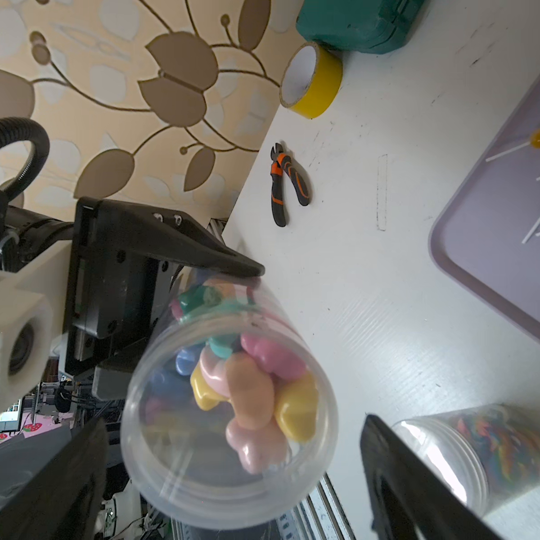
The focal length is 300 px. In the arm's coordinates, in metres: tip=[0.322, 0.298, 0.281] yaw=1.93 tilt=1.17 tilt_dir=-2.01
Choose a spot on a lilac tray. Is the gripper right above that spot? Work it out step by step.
Lilac tray: pixel (532, 280)
Going straight down, the gripper lands at: (531, 389)
Error right in the picture: about 0.016 m
Error up in the picture: about 0.076 m
Picture right, in the arm's axes = (cos(yaw), sin(yaw)) = (cos(1.93), sin(1.93)) = (-0.352, 0.936)
Picture up, in the arm's axes = (-sin(yaw), cos(yaw)) = (-0.936, -0.352)
Move = error right * picture right + error up * picture up = 0.016 * (-0.352, 0.936) + 0.076 * (-0.936, -0.352) = (-0.077, -0.012) m
Goal = tip + move = (0.322, 0.298) + (-0.077, -0.012) = (0.245, 0.286) m
Length of the move = sqrt((-0.077)^2 + (-0.012)^2) = 0.078 m
Lined up (within 0.02 m)? 0.078 >= 0.02, so no
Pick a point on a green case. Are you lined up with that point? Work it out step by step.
Green case: pixel (349, 25)
Going straight down, the gripper lands at: (531, 389)
Error right in the picture: about -0.079 m
Error up in the picture: about 0.383 m
Picture right, in the arm's axes = (cos(yaw), sin(yaw)) = (cos(1.93), sin(1.93)) = (-0.352, 0.936)
Picture up, in the arm's axes = (-sin(yaw), cos(yaw)) = (-0.936, -0.352)
Move = error right * picture right + error up * picture up = -0.079 * (-0.352, 0.936) + 0.383 * (-0.936, -0.352) = (-0.331, -0.209) m
Goal = tip + move = (0.322, 0.298) + (-0.331, -0.209) = (-0.009, 0.089) m
Length of the move = sqrt((-0.331)^2 + (-0.209)^2) = 0.391 m
Lined up (within 0.02 m)? 0.391 >= 0.02, so no
